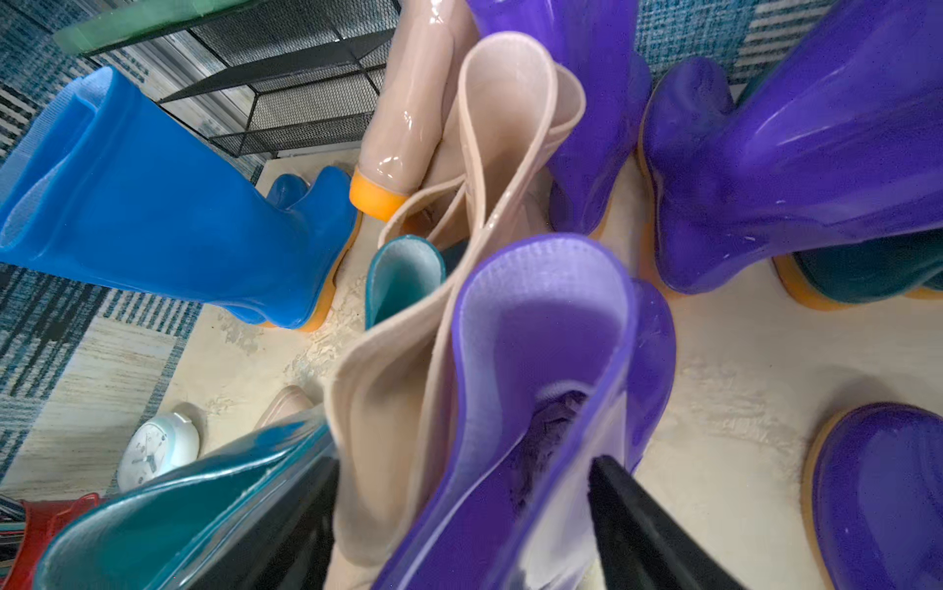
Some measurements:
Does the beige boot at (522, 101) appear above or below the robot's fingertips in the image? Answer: above
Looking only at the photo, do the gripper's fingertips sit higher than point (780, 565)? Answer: yes
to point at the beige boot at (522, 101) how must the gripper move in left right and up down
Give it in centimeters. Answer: right: 2.1 centimetres, up: 9.2 centimetres
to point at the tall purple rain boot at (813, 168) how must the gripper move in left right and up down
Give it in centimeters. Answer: right: 17.9 centimetres, up: 6.5 centimetres
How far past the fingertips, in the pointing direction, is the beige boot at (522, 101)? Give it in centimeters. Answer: 9.0 centimetres
